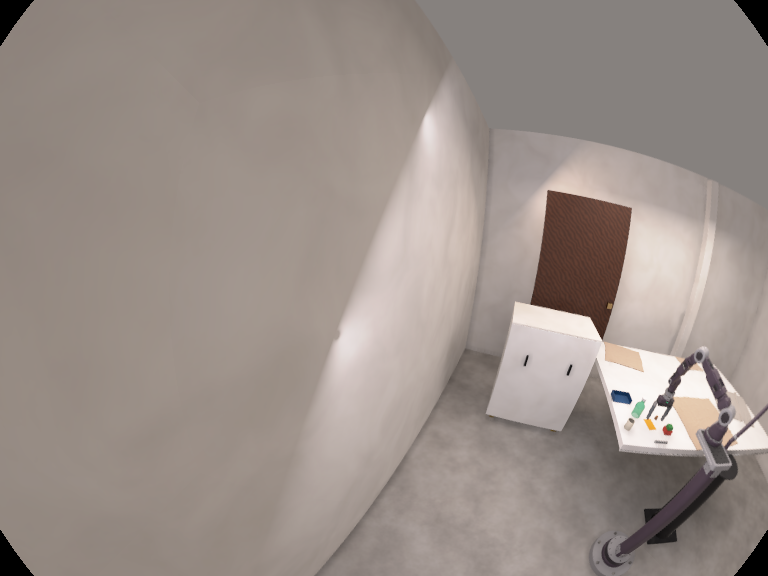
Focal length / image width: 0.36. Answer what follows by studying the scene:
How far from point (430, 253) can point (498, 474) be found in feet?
5.32

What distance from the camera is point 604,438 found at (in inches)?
63.56

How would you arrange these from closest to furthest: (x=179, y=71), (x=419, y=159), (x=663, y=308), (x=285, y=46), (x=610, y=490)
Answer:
(x=179, y=71), (x=285, y=46), (x=419, y=159), (x=610, y=490), (x=663, y=308)

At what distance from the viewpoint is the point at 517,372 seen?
6.101ft

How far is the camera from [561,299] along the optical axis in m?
2.19

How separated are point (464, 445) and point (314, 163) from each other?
6.918ft

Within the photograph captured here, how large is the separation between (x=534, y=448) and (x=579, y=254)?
170.8cm

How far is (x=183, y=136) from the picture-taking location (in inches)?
10.37

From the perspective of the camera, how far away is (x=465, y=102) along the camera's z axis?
1.46 m

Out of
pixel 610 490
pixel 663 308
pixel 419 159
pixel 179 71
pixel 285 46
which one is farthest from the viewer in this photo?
pixel 663 308

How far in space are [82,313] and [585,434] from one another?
293.9 centimetres

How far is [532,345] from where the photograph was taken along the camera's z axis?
69.21 inches

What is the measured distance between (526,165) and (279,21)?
276.8 cm

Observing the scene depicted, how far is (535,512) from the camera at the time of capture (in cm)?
115.0

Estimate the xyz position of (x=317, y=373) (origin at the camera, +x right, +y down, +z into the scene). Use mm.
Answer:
(-169, 218, 659)

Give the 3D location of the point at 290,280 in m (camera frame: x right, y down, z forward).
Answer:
(-0.187, -0.015, 0.524)

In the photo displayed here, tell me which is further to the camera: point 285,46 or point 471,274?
point 471,274

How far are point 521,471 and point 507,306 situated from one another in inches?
71.53

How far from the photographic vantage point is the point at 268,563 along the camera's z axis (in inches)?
20.55

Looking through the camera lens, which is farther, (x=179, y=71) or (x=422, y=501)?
(x=422, y=501)

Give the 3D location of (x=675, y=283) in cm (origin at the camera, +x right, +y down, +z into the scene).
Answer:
(320.6, -4.9, 177.0)

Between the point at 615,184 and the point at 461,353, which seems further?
the point at 461,353

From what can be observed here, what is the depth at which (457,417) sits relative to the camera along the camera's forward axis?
83.36 inches
